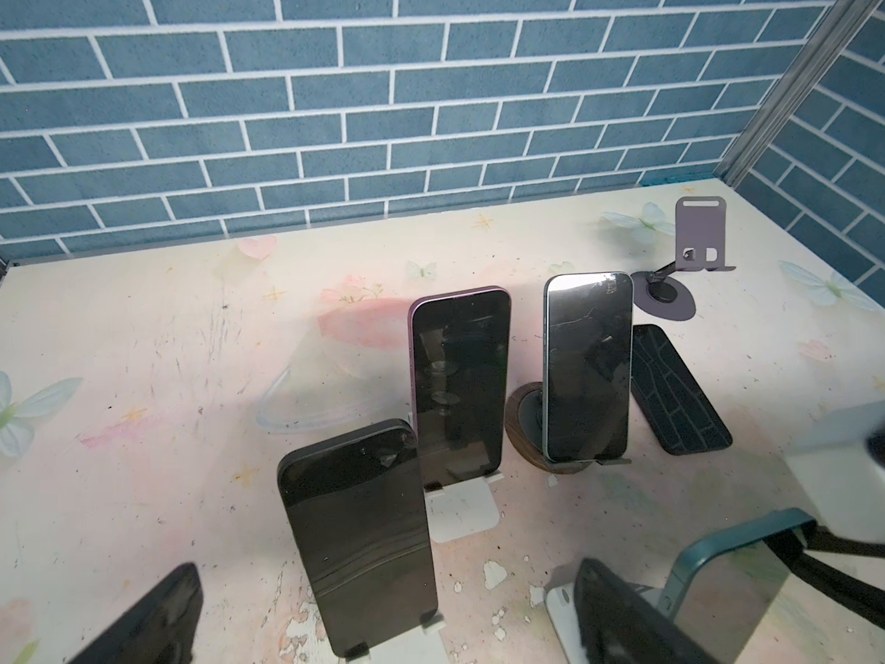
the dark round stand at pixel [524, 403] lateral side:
right
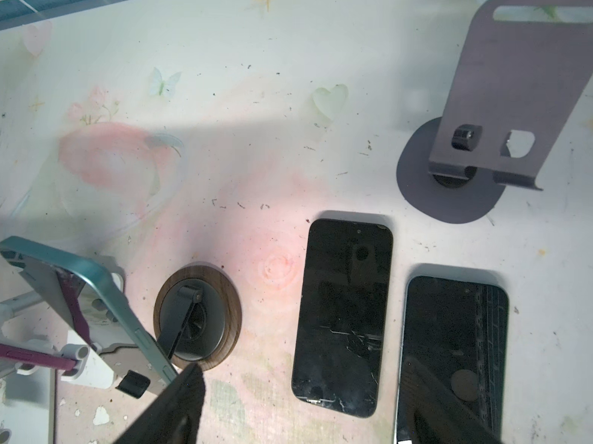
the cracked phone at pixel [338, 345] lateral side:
right
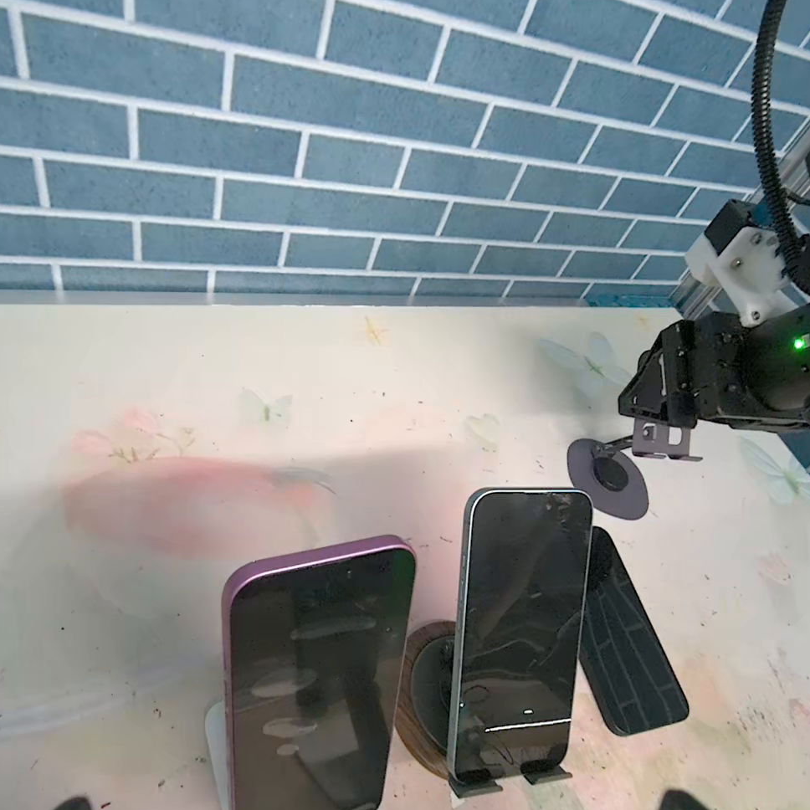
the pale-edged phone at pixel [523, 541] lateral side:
right
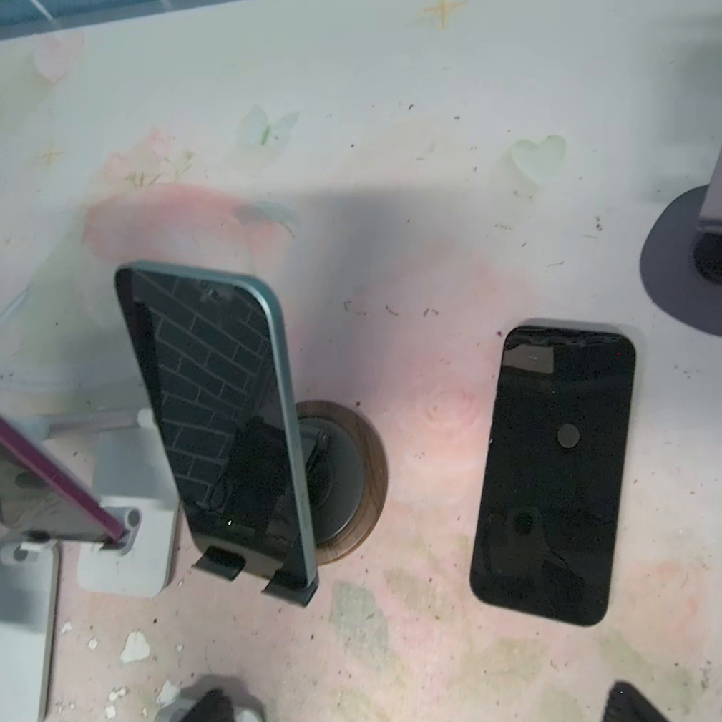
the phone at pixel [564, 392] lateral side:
right
